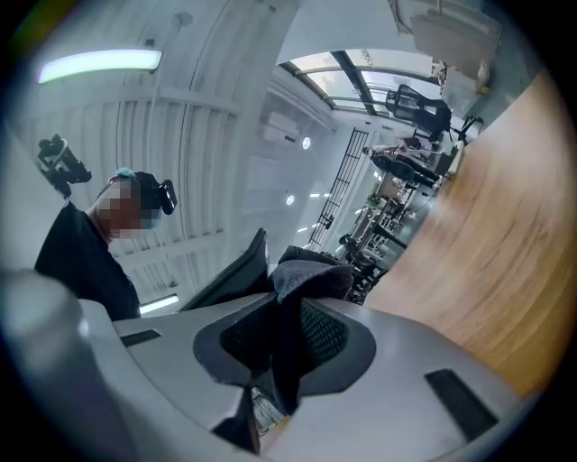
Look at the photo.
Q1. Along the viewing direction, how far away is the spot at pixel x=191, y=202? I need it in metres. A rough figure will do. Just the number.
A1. 1.68

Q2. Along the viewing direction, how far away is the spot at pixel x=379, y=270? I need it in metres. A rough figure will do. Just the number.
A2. 2.82

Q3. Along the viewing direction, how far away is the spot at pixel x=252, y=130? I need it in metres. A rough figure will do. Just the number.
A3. 1.52

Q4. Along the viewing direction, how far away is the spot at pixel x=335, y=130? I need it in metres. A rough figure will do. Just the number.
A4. 5.78

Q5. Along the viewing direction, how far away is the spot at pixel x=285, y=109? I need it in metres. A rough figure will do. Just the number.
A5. 4.12

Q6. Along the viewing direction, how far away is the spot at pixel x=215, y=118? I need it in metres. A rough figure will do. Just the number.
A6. 1.32

